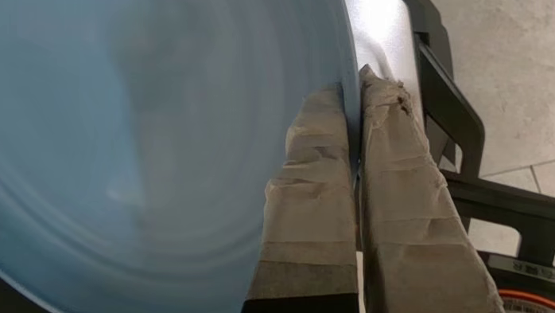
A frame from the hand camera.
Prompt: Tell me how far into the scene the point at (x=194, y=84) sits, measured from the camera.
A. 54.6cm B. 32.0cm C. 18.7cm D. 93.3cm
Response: C

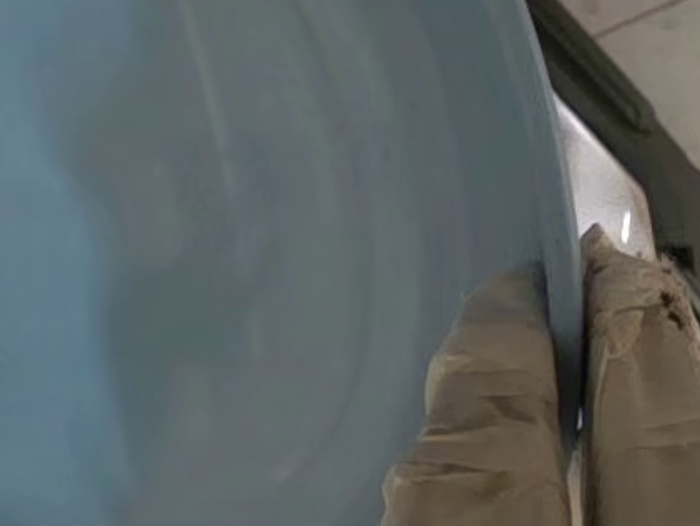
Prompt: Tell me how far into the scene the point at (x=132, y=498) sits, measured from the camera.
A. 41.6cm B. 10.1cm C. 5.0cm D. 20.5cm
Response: D

